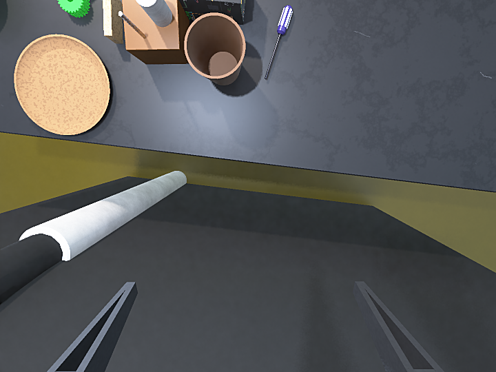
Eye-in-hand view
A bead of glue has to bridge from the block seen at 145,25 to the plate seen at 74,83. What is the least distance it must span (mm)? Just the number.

59

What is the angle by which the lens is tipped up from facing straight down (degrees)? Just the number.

10

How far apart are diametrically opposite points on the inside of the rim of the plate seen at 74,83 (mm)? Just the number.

143

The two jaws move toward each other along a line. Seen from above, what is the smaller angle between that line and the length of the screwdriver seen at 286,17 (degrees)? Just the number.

71

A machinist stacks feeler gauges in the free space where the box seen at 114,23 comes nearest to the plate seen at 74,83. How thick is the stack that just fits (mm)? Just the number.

31

